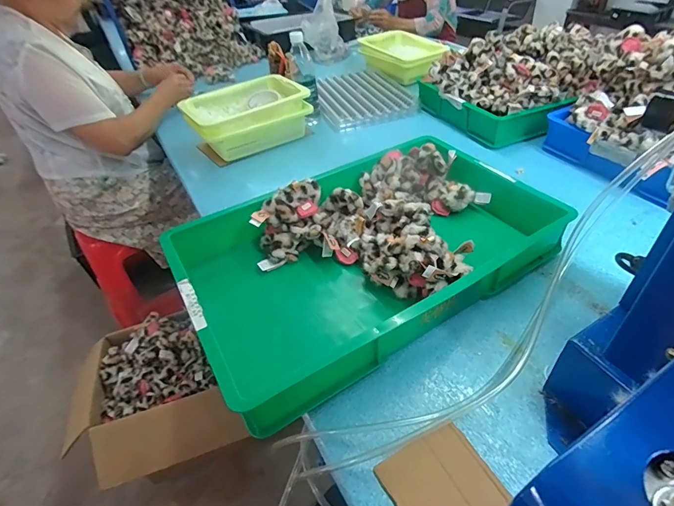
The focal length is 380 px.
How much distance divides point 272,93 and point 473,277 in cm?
79.2

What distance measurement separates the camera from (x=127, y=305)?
1628mm

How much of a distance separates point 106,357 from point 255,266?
69.6cm

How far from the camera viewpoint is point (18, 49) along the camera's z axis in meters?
0.96

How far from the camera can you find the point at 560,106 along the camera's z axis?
2.887 feet

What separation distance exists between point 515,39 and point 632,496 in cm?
109.1

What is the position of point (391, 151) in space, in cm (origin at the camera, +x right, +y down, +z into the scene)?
(11.2, -20.1, 75.1)

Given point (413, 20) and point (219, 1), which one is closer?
point (219, 1)

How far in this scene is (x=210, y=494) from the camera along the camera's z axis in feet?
3.71

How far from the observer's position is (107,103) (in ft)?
3.65

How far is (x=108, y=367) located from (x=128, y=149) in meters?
0.59

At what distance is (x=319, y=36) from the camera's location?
1.57 meters

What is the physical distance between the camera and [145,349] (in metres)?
1.09

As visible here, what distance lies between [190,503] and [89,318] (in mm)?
881

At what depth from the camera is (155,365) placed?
106.5 cm

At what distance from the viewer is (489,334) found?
1.679 ft

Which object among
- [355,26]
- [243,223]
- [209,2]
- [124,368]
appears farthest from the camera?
[355,26]

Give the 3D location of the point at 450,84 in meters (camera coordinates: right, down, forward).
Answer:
(0.302, -0.445, 0.982)

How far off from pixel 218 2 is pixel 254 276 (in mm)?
1433

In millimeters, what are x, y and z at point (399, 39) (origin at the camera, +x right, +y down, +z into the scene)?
(248, -832, 1469)

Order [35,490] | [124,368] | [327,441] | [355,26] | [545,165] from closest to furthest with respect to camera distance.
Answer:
[327,441] → [545,165] → [124,368] → [35,490] → [355,26]

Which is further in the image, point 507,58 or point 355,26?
point 355,26

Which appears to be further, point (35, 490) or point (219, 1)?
point (219, 1)
